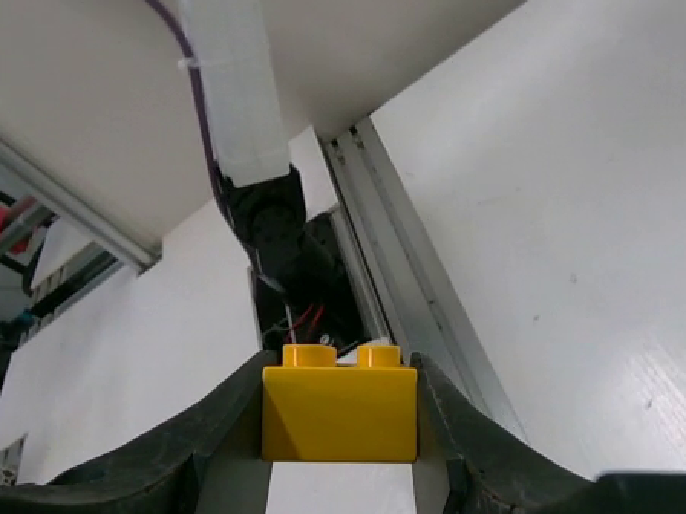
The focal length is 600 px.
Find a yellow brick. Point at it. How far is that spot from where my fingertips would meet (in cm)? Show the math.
Where the fingertips would meet: at (343, 366), depth ≈ 14.9 cm
Yellow brick: at (328, 412), depth ≈ 12.2 cm
Ahead = object depth − fingertip depth = 12.2 − 14.9 = -2.7 cm
Right of the fingertips ≈ -0.2 cm
Down from the fingertips ≈ 0.6 cm
Straight-line distance = √(ahead² + right² + down²) = √((-2.7)² + (-0.2)² + 0.6²) = 2.8 cm
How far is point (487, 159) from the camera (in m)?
0.573
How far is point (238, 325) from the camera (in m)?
0.643
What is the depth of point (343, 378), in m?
0.122
